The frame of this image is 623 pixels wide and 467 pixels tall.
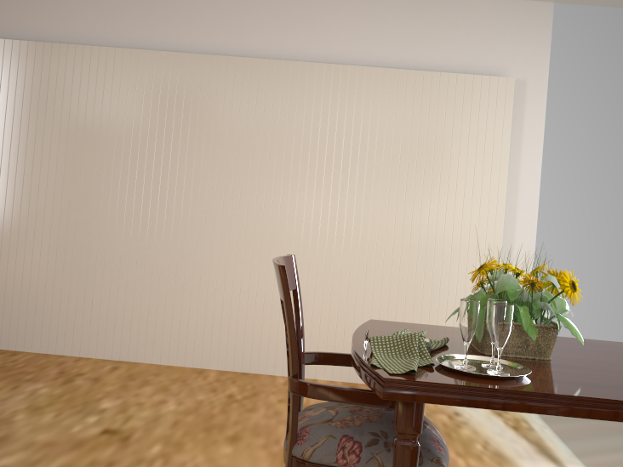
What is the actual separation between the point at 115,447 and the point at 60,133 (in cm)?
226

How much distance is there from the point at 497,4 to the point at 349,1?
93cm

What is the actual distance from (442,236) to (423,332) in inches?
106

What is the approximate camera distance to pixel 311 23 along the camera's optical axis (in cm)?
467

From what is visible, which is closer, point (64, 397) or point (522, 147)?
point (64, 397)

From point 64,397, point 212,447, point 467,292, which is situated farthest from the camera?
point 467,292

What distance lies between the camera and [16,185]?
472 centimetres

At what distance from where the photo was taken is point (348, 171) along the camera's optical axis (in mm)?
4630

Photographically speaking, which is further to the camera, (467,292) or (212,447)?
(467,292)

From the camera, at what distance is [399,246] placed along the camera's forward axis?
183 inches

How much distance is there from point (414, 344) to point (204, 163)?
319 centimetres

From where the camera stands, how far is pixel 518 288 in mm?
1790

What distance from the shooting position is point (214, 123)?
15.3 ft

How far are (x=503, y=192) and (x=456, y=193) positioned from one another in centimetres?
28

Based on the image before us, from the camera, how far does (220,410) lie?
12.7ft

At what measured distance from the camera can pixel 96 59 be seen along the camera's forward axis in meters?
4.67

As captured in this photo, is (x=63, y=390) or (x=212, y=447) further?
(x=63, y=390)

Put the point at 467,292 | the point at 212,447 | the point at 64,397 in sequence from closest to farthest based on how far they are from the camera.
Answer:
the point at 212,447, the point at 64,397, the point at 467,292

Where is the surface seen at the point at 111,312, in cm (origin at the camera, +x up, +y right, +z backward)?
(-49, -124, -473)

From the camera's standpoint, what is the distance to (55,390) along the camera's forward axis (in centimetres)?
398

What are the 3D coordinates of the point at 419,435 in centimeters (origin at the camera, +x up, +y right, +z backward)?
(-44, 23, -167)

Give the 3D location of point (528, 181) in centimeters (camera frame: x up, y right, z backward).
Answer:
(32, 134, -465)

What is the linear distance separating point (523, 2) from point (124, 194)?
109 inches
